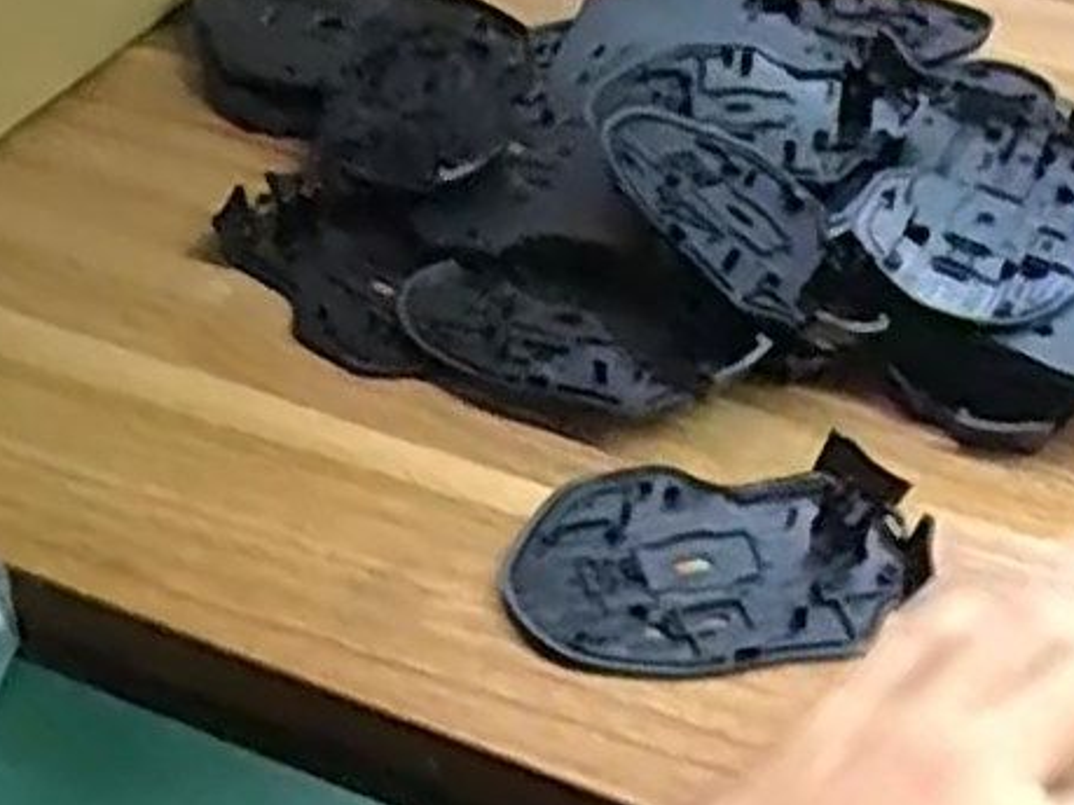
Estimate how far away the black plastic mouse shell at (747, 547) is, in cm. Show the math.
Edge pixels: (501, 600), (933, 528)
Physical span ≈ 12.1 cm
Apparent span = √((933 − 501)² + (600 − 528)²) = 438 px
Focal length ≈ 1590 px
Distance = focal length × physical span / apparent span = 1590 × 12.1 / 438 = 43.9 cm
